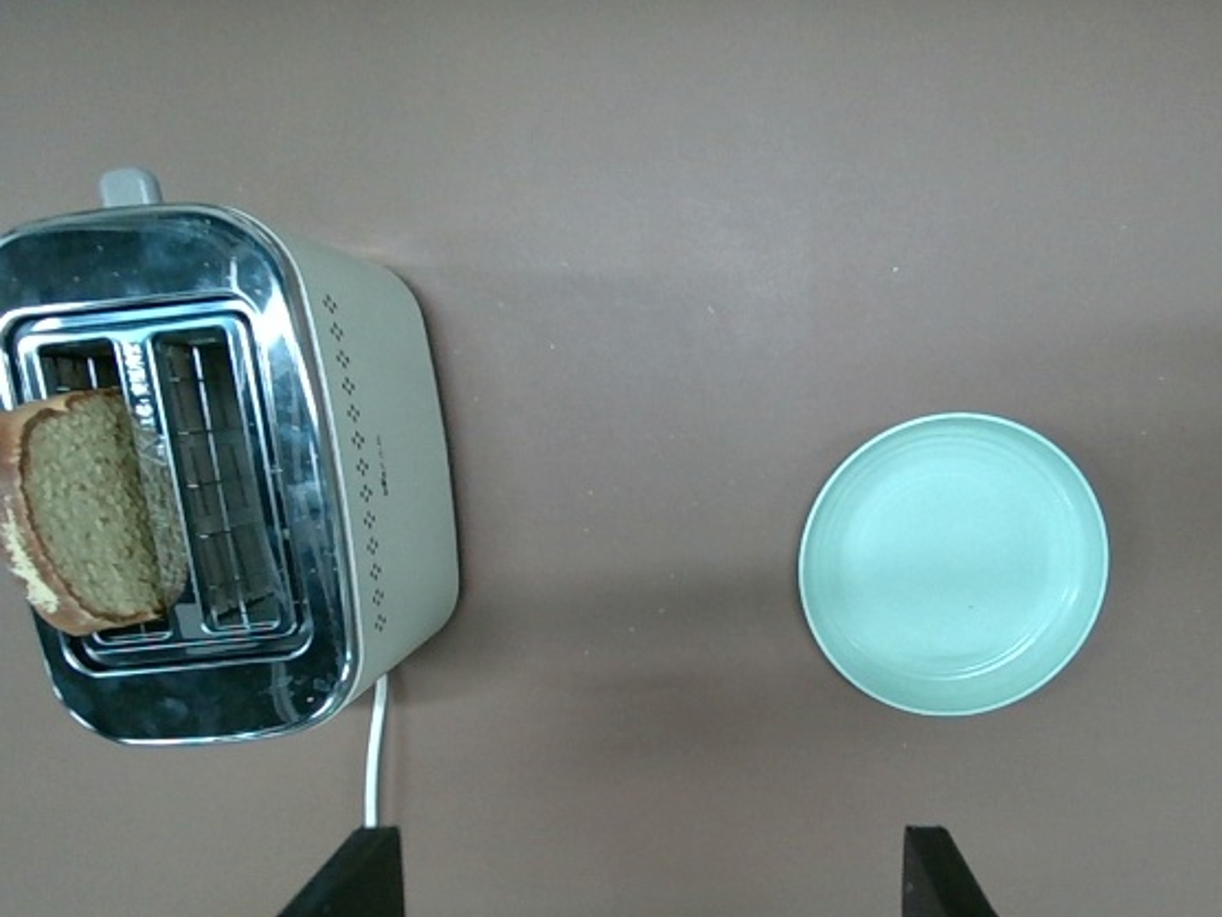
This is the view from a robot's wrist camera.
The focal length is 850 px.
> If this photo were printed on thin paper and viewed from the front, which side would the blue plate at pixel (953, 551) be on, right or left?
right
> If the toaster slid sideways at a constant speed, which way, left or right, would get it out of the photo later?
right
